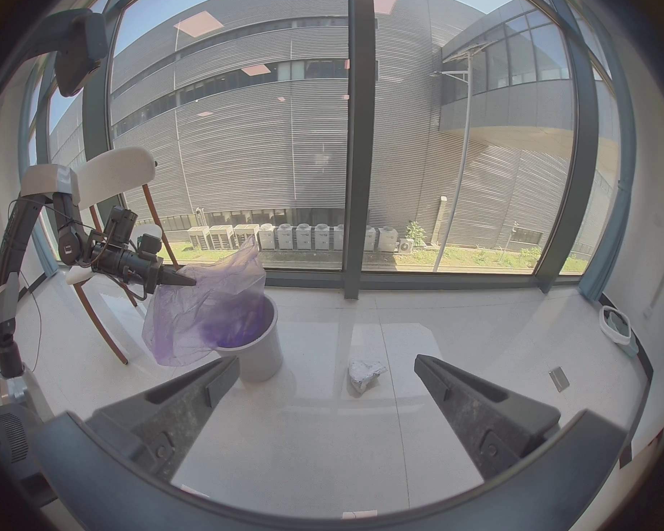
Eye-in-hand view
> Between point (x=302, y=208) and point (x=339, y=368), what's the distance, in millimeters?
I'd say 682 millimeters.
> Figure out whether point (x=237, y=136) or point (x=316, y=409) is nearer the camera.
Going with point (x=316, y=409).
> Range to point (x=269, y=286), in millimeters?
It's roughly 961 millimeters from the lens.
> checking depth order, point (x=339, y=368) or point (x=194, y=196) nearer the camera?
Point (x=339, y=368) is the nearer one.
